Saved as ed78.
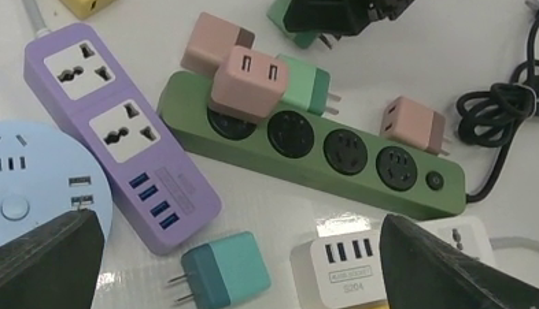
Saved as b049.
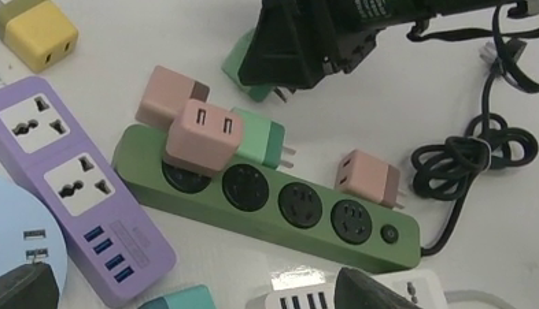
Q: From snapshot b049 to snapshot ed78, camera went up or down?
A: down
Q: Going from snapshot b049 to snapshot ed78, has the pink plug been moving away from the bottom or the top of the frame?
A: the bottom
